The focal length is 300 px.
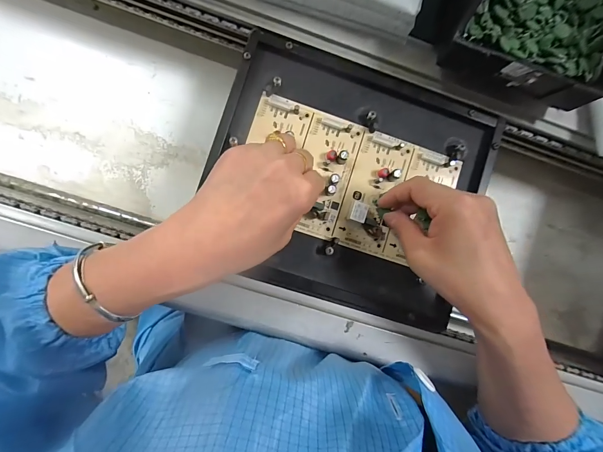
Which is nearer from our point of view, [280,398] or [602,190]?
[280,398]

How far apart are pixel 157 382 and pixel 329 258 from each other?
0.593 feet

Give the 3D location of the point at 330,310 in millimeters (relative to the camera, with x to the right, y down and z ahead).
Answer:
(29, 85, 304)

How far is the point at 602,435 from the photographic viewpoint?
0.260m

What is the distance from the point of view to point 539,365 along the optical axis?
0.792ft

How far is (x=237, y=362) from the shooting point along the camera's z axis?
20.6 centimetres

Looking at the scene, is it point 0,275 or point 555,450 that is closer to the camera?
point 0,275

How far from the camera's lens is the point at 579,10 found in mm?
281

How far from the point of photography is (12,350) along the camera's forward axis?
19.6cm

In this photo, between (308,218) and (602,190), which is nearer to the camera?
(308,218)

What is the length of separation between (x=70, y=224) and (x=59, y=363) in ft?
0.436

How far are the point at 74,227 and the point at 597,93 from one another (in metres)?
0.491

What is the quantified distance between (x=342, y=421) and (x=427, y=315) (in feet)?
0.559

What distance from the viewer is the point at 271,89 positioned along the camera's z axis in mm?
304

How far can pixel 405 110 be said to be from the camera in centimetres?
32.8

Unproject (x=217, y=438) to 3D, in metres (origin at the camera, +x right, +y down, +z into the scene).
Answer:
(-0.044, 0.111, 0.159)

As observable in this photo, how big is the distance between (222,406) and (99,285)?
0.381 feet

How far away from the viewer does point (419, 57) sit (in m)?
0.318

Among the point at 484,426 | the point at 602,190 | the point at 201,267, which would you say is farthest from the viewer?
the point at 602,190

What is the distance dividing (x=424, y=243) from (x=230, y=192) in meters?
0.156

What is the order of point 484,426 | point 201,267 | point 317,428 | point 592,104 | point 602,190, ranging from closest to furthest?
point 317,428, point 201,267, point 484,426, point 592,104, point 602,190

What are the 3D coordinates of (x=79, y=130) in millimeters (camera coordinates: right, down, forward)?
(-286, -123, 392)

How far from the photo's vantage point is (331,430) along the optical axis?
0.178 meters
